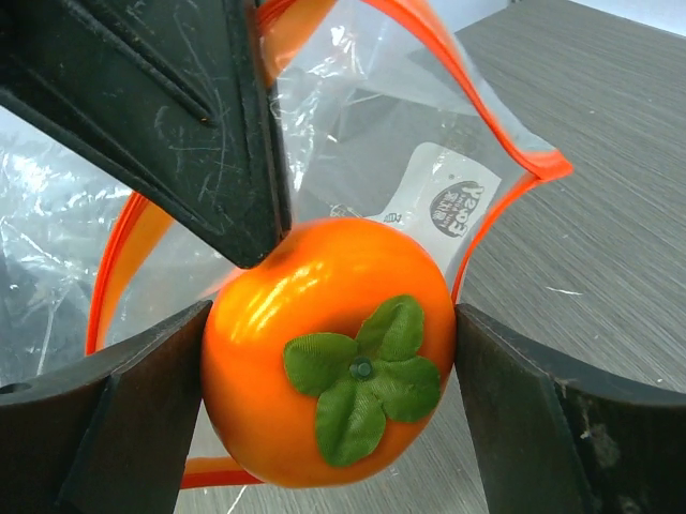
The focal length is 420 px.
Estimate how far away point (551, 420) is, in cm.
8.0
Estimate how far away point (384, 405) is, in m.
0.116
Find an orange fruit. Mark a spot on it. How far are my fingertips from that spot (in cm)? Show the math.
Where the fingertips would meet: pixel (331, 312), depth ≈ 14.9 cm
Orange fruit: pixel (329, 342), depth ≈ 11.0 cm
Forward = object depth - fingertip depth = 11.0 - 14.9 = -3.9 cm
Right of the fingertips ≈ 0.0 cm
Down from the fingertips ≈ 0.3 cm
Straight-line distance = sqrt(forward^2 + right^2 + down^2) = sqrt((-3.9)^2 + 0.0^2 + 0.3^2) = 3.9 cm
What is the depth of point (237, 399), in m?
0.113
